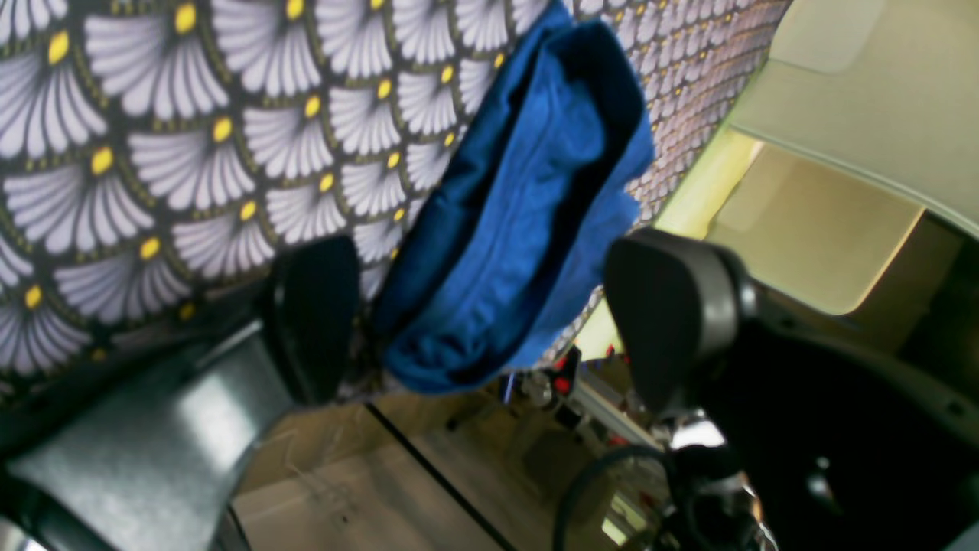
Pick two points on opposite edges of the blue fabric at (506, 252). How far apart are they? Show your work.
Physical size ≈ 19.3 cm
Endpoints: (429, 392), (620, 50)
Size in pixels = √((620 − 429)² + (392 − 50)²) = 392 px
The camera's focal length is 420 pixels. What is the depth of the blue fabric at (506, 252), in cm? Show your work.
Distance from the camera = focal length × physical size ÷ size in pixels = 420 × 19.3 ÷ 392 = 20.7 cm
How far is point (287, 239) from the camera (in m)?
0.149
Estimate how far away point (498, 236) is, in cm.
19.9
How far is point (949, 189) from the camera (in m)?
0.503
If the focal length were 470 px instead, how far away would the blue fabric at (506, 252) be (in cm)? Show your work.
Distance from the camera = focal length × physical size ÷ size in pixels = 470 × 19.3 ÷ 392 = 23.1 cm
